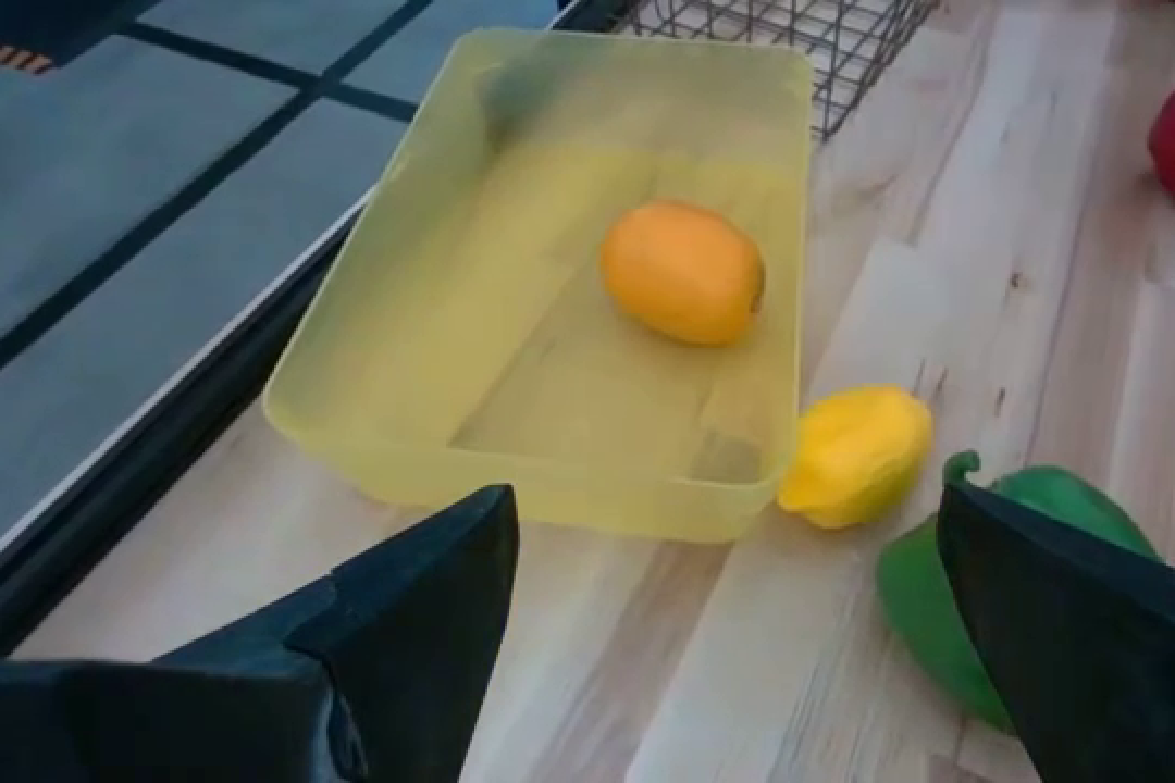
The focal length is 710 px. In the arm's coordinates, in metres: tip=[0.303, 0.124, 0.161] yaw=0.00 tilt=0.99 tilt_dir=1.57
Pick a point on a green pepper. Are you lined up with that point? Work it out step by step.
Green pepper: pixel (1041, 488)
Going straight down, the gripper lands at: (696, 742)
Offset right in the picture ≈ 0.108 m
Offset up in the picture ≈ 0.059 m
Picture right, in the arm's axes = (cos(yaw), sin(yaw)) = (cos(0.00), sin(0.00)) = (1.000, 0.000)
Picture up, in the arm's axes = (-sin(yaw), cos(yaw)) = (0.000, 1.000)
Move = offset right · picture right + offset up · picture up = 0.108 · (1.000, 0.000) + 0.059 · (0.000, 1.000) = (0.108, 0.059) m
New position = tip + move = (0.303, 0.124) + (0.108, 0.059) = (0.411, 0.183) m
Length of the move = √(0.108² + 0.059²) = 0.123 m
Lined up (within 0.02 m)? 0.123 ≥ 0.02, so no
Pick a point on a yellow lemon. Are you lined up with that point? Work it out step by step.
Yellow lemon: pixel (867, 427)
Going straight down, the gripper lands at: (696, 742)
Offset right in the picture ≈ 0.064 m
Offset up in the picture ≈ 0.097 m
Picture right, in the arm's axes = (cos(yaw), sin(yaw)) = (cos(0.00), sin(0.00)) = (1.000, 0.000)
Picture up, in the arm's axes = (-sin(yaw), cos(yaw)) = (0.000, 1.000)
Move = offset right · picture right + offset up · picture up = 0.064 · (1.000, 0.000) + 0.097 · (0.000, 1.000) = (0.064, 0.097) m
New position = tip + move = (0.303, 0.124) + (0.064, 0.097) = (0.367, 0.221) m
Length of the move = √(0.064² + 0.097²) = 0.116 m
Lined up (within 0.02 m)? 0.116 ≥ 0.02, so no
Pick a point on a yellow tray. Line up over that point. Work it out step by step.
Yellow tray: pixel (471, 377)
Going straight down, the gripper lands at: (696, 742)
Offset right in the picture ≈ -0.101 m
Offset up in the picture ≈ 0.156 m
Picture right, in the arm's axes = (cos(yaw), sin(yaw)) = (cos(0.00), sin(0.00)) = (1.000, 0.000)
Picture up, in the arm's axes = (-sin(yaw), cos(yaw)) = (0.000, 1.000)
Move = offset right · picture right + offset up · picture up = -0.101 · (1.000, 0.000) + 0.156 · (0.000, 1.000) = (-0.101, 0.156) m
New position = tip + move = (0.303, 0.124) + (-0.101, 0.156) = (0.202, 0.280) m
Length of the move = √((-0.101)² + 0.156²) = 0.186 m
Lined up before moving (within 0.02 m)? 0.186 ≥ 0.02, so no
